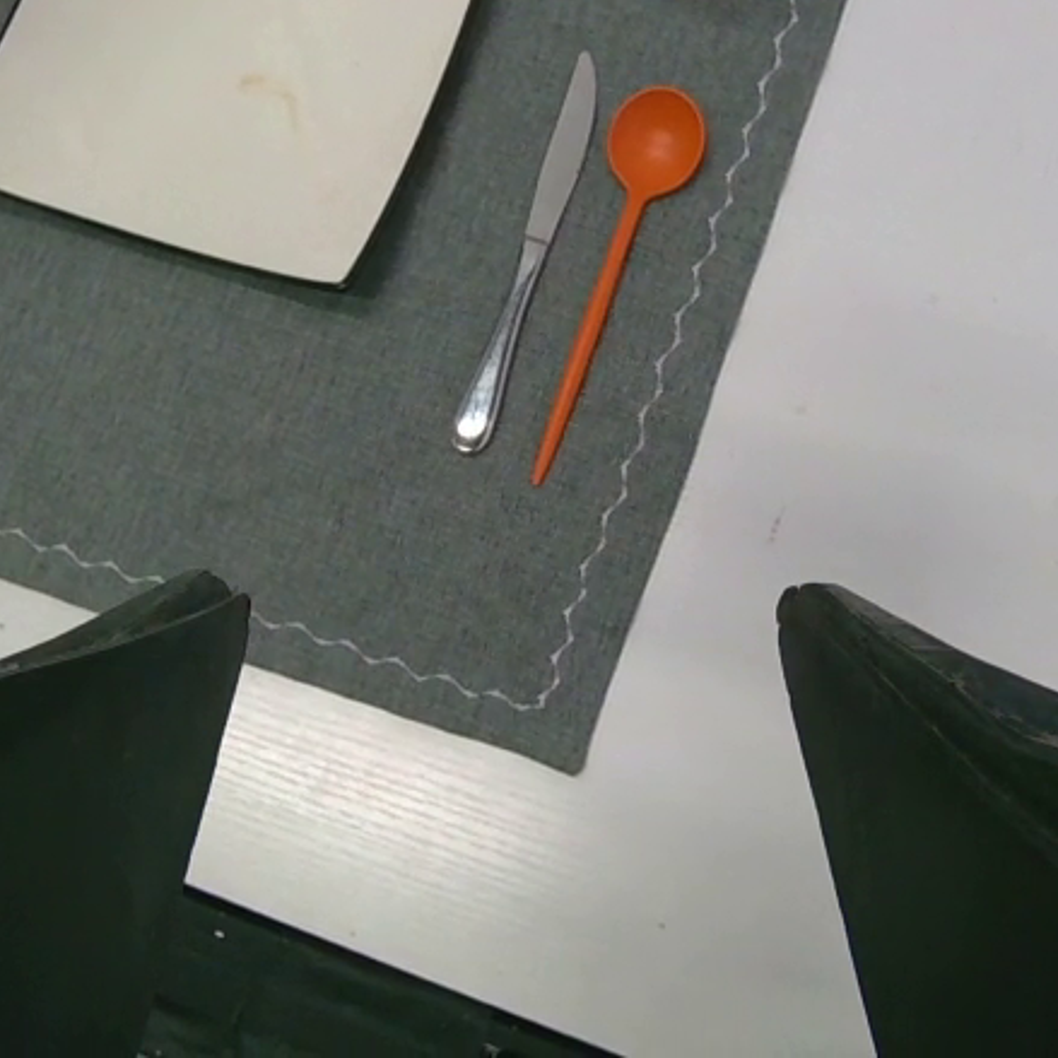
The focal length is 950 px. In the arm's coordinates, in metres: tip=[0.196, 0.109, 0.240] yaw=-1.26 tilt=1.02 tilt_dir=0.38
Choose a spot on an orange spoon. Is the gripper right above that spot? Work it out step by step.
Orange spoon: pixel (656, 143)
Where the gripper would land: (582, 603)
Offset right in the image ≈ 0.033 m
Offset up in the image ≈ 0.194 m
Image right, in the arm's axes = (cos(yaw), sin(yaw)) = (cos(-1.26), sin(-1.26)) = (0.306, -0.952)
Image up, in the arm's axes = (-sin(yaw), cos(yaw)) = (0.952, 0.306)
Move = offset right · image right + offset up · image up = 0.033 · (0.306, -0.952) + 0.194 · (0.952, 0.306) = (0.195, 0.028) m
Target = tip + move = (0.196, 0.109) + (0.195, 0.028) = (0.391, 0.137) m
Length of the move = √(0.195² + 0.028²) = 0.197 m
Lined up (within 0.02 m)? 0.197 ≥ 0.02, so no
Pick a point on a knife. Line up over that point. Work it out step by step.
Knife: pixel (574, 124)
Where the gripper would land: (582, 603)
Offset right in the image ≈ -0.002 m
Offset up in the image ≈ 0.210 m
Image right, in the arm's axes = (cos(yaw), sin(yaw)) = (cos(-1.26), sin(-1.26)) = (0.306, -0.952)
Image up, in the arm's axes = (-sin(yaw), cos(yaw)) = (0.952, 0.306)
Move = offset right · image right + offset up · image up = -0.002 · (0.306, -0.952) + 0.210 · (0.952, 0.306) = (0.199, 0.066) m
Target = tip + move = (0.196, 0.109) + (0.199, 0.066) = (0.395, 0.175) m
Length of the move = √(0.199² + 0.066²) = 0.210 m
Lined up already (within 0.02 m)? 0.210 ≥ 0.02, so no
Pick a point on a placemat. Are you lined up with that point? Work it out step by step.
Placemat: pixel (83, 413)
Where the gripper would land: (582, 603)
Offset right in the image ≈ -0.221 m
Offset up in the image ≈ 0.083 m
Image right, in the arm's axes = (cos(yaw), sin(yaw)) = (cos(-1.26), sin(-1.26)) = (0.306, -0.952)
Image up, in the arm's axes = (-sin(yaw), cos(yaw)) = (0.952, 0.306)
Move = offset right · image right + offset up · image up = -0.221 · (0.306, -0.952) + 0.083 · (0.952, 0.306) = (0.011, 0.236) m
Target = tip + move = (0.196, 0.109) + (0.011, 0.236) = (0.207, 0.345) m
Length of the move = √(0.011² + 0.236²) = 0.236 m
Lined up (within 0.02 m)? 0.236 ≥ 0.02, so no
